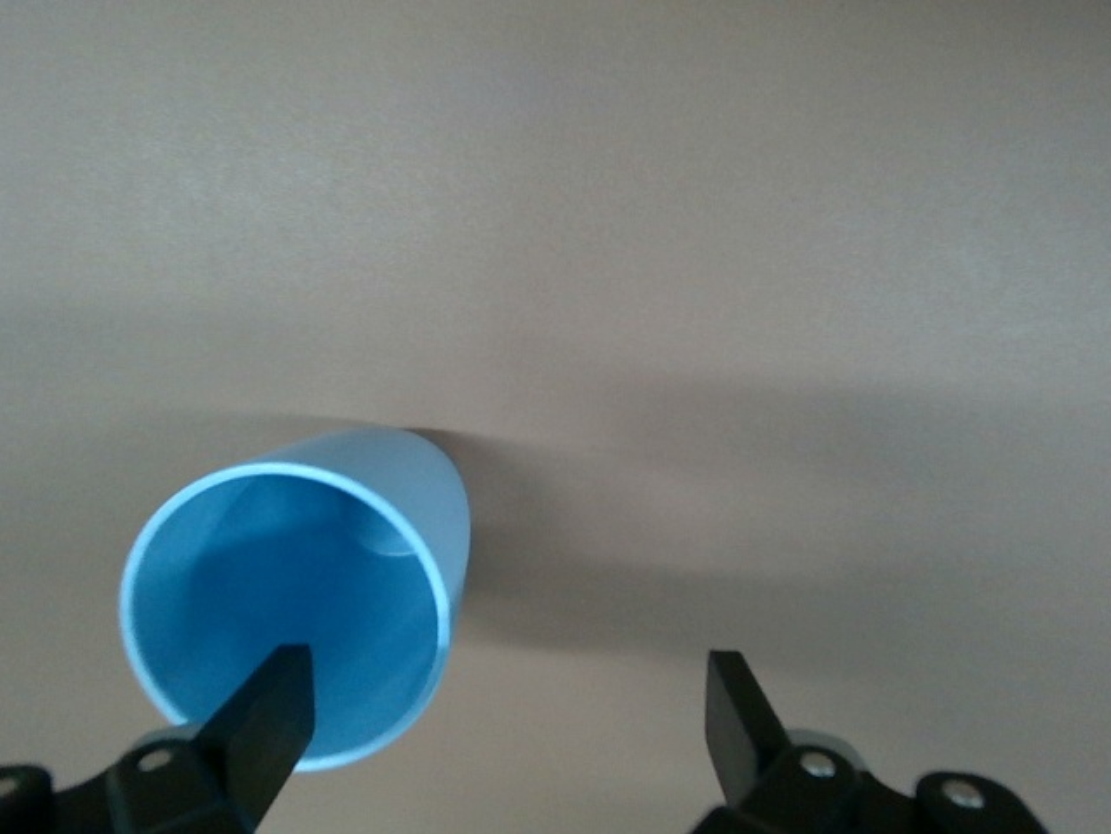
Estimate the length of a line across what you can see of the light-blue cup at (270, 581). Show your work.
Actual size: about 7.4 cm
Edges: (132, 550), (452, 623)
Size in pixels = sqrt((452 - 132)^2 + (623 - 550)^2) = 328 px
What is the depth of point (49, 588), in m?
0.269
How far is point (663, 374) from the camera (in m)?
0.250
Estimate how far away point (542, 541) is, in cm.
26.2
